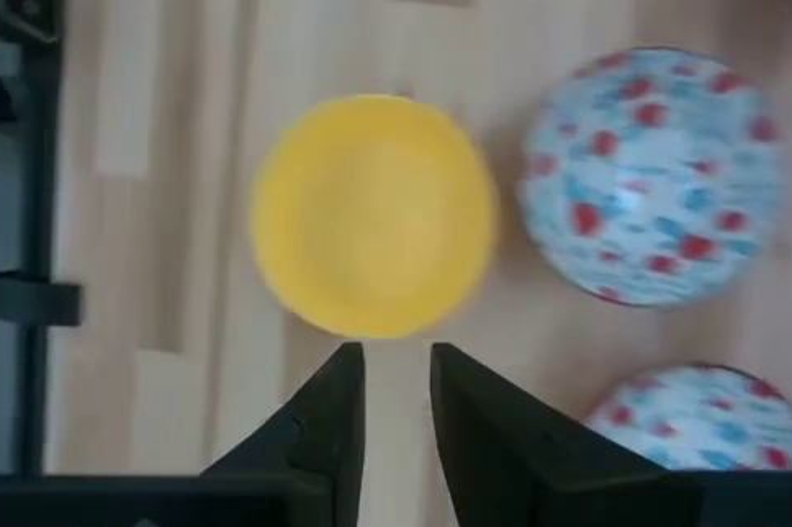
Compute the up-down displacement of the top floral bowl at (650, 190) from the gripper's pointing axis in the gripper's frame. Up by 0.3 inches.
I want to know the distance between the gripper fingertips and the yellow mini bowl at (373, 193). Around 8.0 inches.
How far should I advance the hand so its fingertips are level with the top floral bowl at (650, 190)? Around 5.1 inches.
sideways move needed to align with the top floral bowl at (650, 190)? Right by 4.7 inches.
